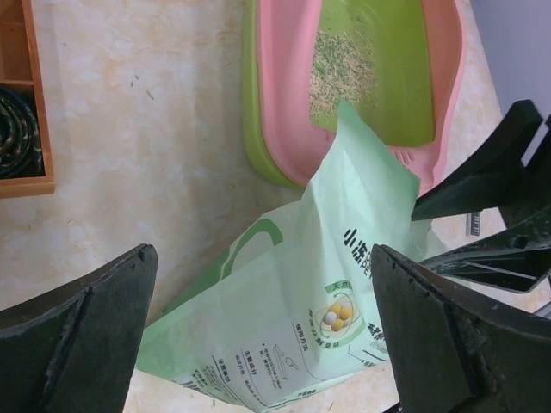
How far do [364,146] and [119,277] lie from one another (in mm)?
188

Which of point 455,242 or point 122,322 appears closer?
point 122,322

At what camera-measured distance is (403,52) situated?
574 mm

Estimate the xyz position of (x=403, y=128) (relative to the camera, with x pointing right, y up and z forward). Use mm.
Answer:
(184, 113, 543)

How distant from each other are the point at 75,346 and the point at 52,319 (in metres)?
0.01

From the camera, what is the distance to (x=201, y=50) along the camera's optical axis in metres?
0.45

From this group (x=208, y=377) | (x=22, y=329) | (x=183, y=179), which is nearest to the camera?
(x=22, y=329)

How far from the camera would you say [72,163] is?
0.36 m

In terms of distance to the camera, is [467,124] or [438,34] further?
[467,124]

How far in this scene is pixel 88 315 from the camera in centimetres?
9.1

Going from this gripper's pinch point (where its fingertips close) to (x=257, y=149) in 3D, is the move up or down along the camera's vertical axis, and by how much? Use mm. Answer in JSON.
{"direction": "up", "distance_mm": 78}

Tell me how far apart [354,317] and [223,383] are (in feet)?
0.40

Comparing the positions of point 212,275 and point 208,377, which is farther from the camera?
point 212,275

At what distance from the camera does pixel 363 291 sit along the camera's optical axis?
267mm

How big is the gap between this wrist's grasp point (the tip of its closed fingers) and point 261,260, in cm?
13.3

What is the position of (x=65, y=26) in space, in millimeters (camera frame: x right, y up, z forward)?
(-218, 188, 376)

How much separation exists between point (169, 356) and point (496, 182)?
29.8 centimetres

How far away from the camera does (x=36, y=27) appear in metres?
0.36

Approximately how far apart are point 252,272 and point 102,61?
0.29 meters

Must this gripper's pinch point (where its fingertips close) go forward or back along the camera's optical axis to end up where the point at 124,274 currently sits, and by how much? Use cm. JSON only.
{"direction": "back", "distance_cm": 3.4}

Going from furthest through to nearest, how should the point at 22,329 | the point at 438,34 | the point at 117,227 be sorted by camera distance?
1. the point at 438,34
2. the point at 117,227
3. the point at 22,329

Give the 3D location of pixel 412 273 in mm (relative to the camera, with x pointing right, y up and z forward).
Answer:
(41, -20, 113)

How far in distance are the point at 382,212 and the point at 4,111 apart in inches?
11.83

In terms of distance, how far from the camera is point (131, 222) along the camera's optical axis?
379mm

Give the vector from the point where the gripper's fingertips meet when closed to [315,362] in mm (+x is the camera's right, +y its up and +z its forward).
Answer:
(32, -85, 99)

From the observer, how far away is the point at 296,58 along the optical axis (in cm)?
36.3

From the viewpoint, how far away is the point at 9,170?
29.7 centimetres
